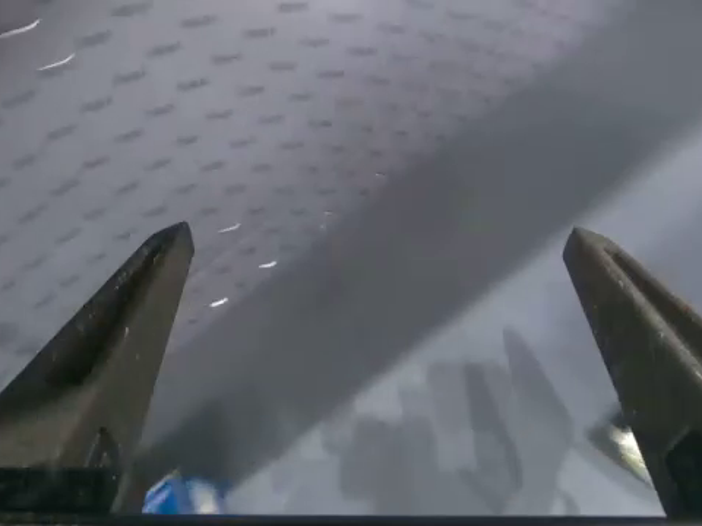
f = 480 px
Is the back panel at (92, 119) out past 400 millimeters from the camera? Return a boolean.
false
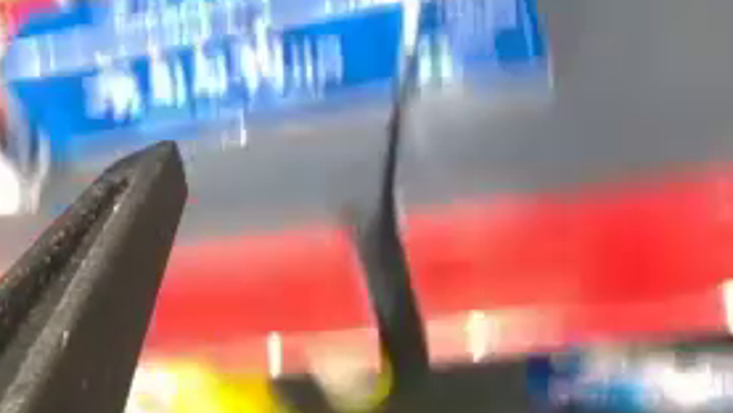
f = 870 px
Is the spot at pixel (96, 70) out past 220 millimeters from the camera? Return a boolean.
true
